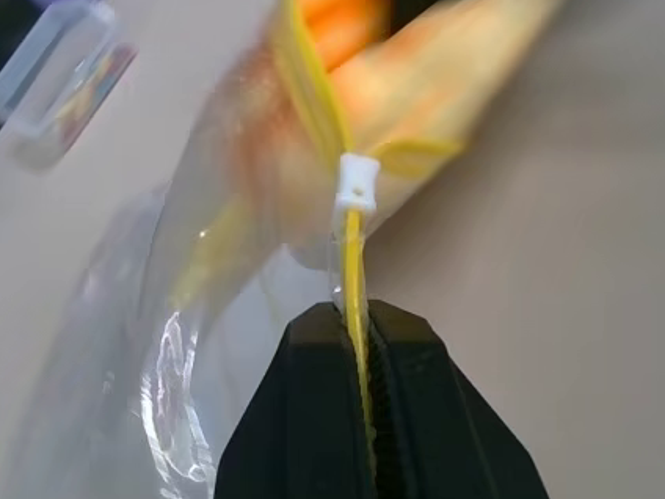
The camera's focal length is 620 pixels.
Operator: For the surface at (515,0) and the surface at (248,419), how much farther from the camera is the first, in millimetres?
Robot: 71 millimeters.
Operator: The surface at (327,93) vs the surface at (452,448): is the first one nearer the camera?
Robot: No.
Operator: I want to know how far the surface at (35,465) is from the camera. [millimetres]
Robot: 224 millimeters.
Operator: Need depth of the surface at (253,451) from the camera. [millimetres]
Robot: 67 millimeters.
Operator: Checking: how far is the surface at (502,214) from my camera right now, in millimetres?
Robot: 161 millimeters.
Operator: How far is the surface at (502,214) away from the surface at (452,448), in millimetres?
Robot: 105 millimeters.
